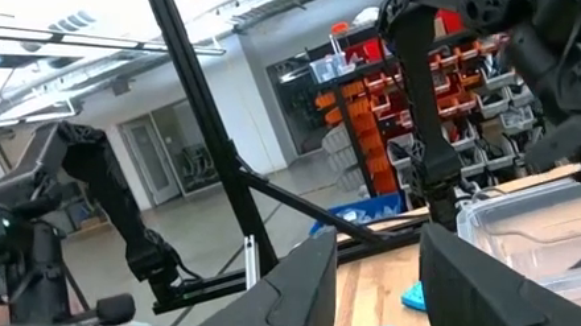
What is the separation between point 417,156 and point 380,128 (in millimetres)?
1823

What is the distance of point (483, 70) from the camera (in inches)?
82.02

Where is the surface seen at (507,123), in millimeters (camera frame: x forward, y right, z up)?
(2091, 1121, 205)

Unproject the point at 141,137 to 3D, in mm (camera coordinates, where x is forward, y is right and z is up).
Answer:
(5533, -1835, 312)

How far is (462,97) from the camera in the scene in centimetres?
217.0

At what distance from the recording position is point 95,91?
5.57 m

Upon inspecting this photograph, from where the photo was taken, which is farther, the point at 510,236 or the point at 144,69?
the point at 144,69

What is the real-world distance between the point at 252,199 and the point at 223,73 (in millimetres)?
4889

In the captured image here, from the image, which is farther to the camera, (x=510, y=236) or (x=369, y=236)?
(x=369, y=236)

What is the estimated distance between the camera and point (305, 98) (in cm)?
552.0

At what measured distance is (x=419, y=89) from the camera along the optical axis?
0.68 meters

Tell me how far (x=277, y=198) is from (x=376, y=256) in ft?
0.71

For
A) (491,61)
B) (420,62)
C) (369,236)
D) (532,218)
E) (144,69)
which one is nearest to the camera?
(532,218)

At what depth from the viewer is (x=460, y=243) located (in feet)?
0.29

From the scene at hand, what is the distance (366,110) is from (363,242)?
190.6 centimetres

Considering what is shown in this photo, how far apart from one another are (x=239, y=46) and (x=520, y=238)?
534.0 cm

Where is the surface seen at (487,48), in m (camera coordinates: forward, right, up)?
(2.059, 0.997, 0.580)

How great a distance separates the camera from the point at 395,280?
0.67 metres

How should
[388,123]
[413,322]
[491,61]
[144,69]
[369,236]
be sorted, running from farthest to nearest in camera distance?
[144,69]
[388,123]
[491,61]
[369,236]
[413,322]

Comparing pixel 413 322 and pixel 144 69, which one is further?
pixel 144 69

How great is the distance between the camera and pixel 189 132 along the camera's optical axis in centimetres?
548.0

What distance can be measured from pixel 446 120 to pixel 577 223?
1911 millimetres

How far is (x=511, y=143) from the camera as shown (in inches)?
83.83
